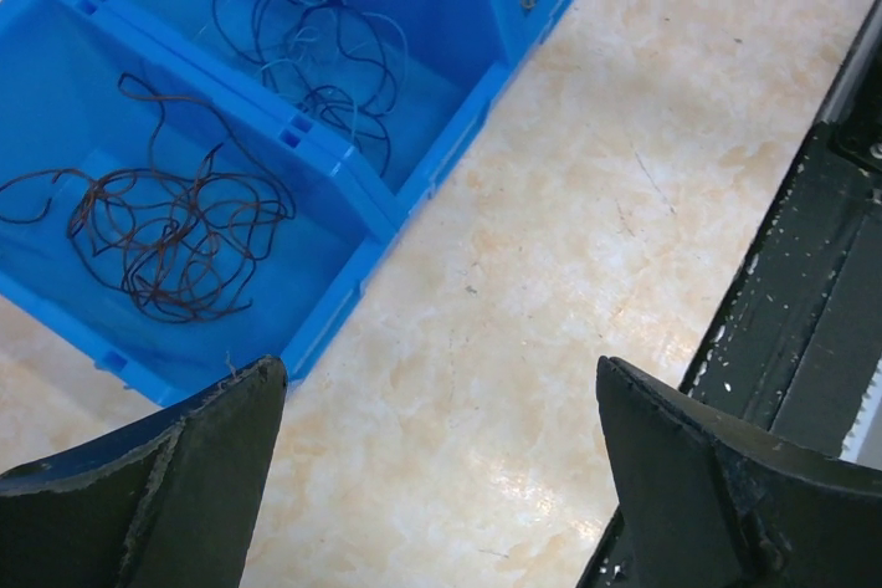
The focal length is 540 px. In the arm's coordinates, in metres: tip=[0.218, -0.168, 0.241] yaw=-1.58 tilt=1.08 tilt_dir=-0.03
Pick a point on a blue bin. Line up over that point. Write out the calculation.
Blue bin: pixel (18, 111)
Going straight down, the gripper lands at: (430, 396)
Offset right in the image: about -0.243 m
Offset up in the image: about 0.162 m
Image right, in the arm's axes = (cos(yaw), sin(yaw)) = (cos(-1.58), sin(-1.58)) = (-0.009, -1.000)
Image up, in the arm's axes = (-sin(yaw), cos(yaw)) = (1.000, -0.009)
Move = offset right * image right + offset up * image up = -0.243 * (-0.009, -1.000) + 0.162 * (1.000, -0.009) = (0.164, 0.242) m
New position = tip + move = (0.218, -0.168) + (0.164, 0.242) = (0.382, 0.074) m
Length of the move = sqrt(0.164^2 + 0.242^2) = 0.292 m
Lined up already (within 0.02 m)? 0.292 >= 0.02, so no
